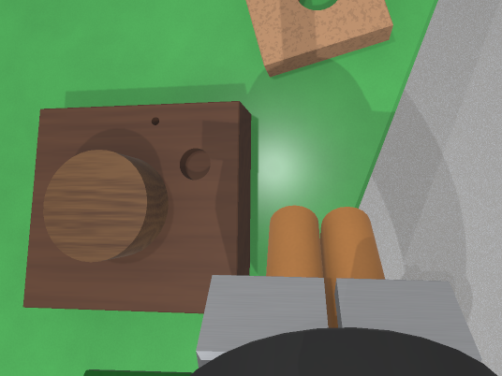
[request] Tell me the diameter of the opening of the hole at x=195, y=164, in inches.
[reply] 0.6 inches
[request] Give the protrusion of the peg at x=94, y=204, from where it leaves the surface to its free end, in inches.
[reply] 0.9 inches
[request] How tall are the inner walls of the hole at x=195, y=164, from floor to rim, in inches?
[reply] 0.3 inches
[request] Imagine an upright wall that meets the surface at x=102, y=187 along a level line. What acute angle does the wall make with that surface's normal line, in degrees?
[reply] 0°
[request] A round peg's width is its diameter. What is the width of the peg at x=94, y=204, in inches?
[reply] 1.9 inches
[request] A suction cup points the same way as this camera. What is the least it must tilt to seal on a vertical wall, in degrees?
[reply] 77°
